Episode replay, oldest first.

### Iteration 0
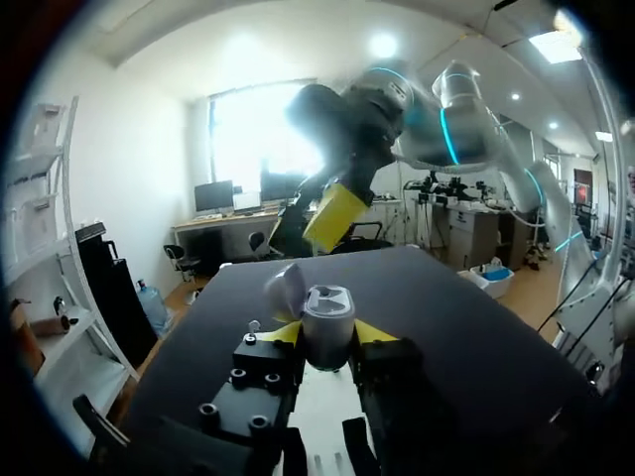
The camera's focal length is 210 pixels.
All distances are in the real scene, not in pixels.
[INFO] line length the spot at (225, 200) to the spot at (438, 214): 8.3 feet.
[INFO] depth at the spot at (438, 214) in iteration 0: 6.6 feet.

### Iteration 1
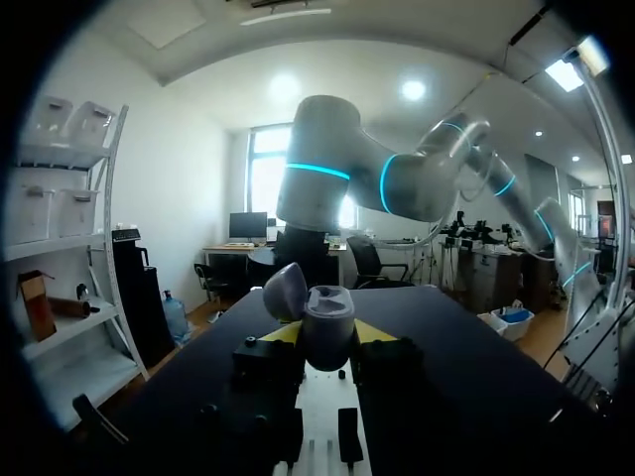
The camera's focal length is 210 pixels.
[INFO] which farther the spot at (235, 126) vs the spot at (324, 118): The spot at (235, 126).
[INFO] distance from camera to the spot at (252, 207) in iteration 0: 7.8 feet.

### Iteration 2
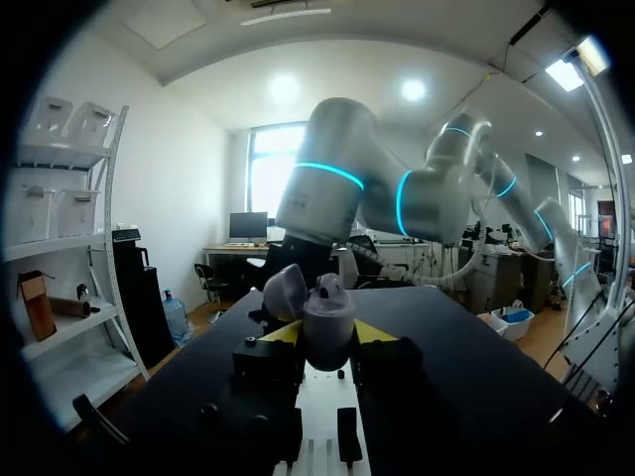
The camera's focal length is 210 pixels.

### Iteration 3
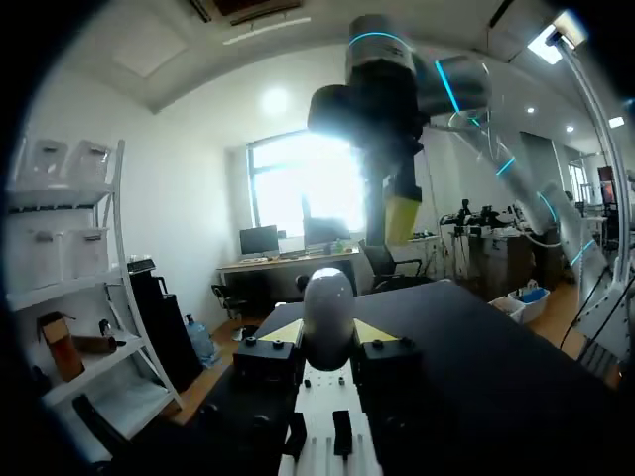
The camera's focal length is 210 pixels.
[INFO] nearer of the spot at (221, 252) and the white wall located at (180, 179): The white wall located at (180, 179).
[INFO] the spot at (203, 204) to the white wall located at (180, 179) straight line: 1.7 feet.
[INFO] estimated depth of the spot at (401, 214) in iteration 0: 8.6 feet.
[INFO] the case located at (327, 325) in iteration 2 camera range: 0.3 feet.
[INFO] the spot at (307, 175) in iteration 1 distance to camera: 0.8 feet.
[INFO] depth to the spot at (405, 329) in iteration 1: 1.4 feet.
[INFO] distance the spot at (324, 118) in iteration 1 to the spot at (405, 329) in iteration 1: 1.5 feet.
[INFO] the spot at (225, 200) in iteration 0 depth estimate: 7.9 feet.
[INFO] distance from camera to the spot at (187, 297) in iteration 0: 6.0 feet.
